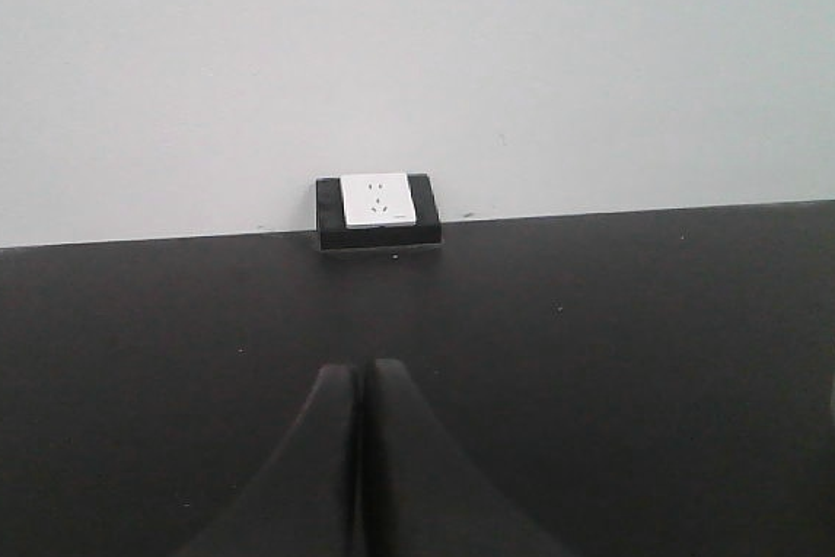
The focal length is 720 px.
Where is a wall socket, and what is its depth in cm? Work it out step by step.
Position in the image: (378, 197)
Edge pixels: (342, 202), (411, 198)
Size in the image = sqrt((411 - 342)^2 + (202 - 198)^2) = 69 px
Real size ≈ 8.5 cm
Distance from the camera = focal length * real size / size in the image = 720 * 8.5 / 69 = 88.7 cm
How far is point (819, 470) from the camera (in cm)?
42.9
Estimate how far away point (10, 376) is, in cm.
57.5
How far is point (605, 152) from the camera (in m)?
0.953
